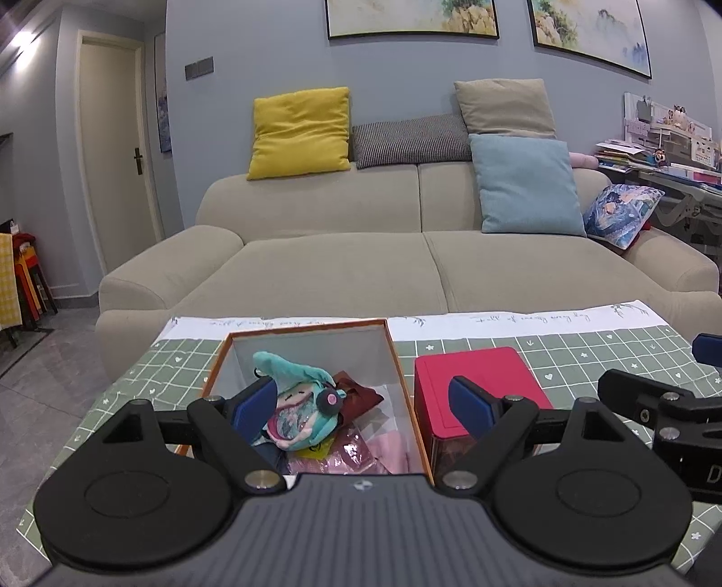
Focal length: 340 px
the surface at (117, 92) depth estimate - 182 centimetres
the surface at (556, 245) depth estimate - 99 centimetres
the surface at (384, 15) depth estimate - 109 centimetres
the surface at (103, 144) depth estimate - 182 centimetres
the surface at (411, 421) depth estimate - 28 centimetres
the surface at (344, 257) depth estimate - 101 centimetres
